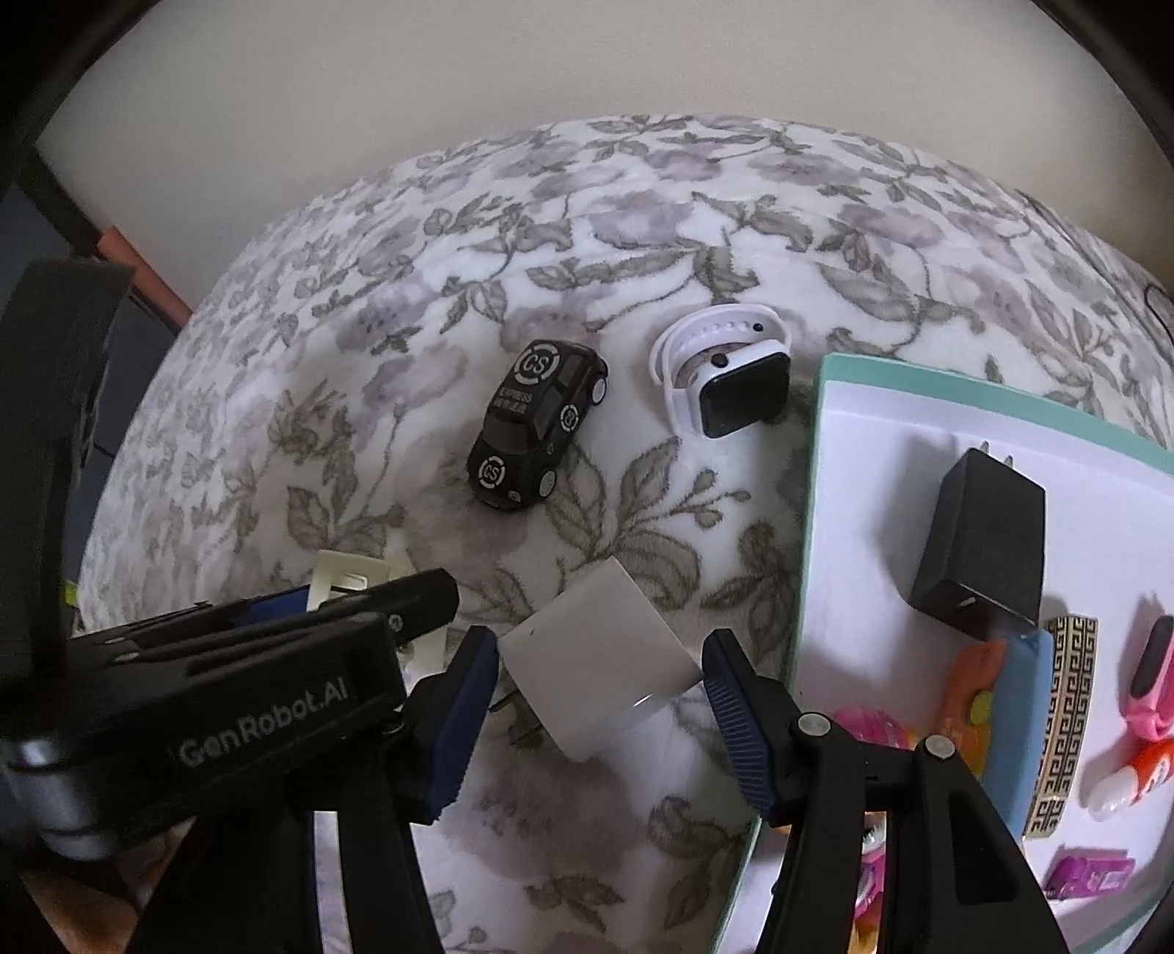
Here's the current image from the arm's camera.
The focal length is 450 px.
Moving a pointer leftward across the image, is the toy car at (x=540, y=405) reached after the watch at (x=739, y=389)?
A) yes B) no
A) yes
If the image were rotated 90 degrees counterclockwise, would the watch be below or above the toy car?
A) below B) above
B) above
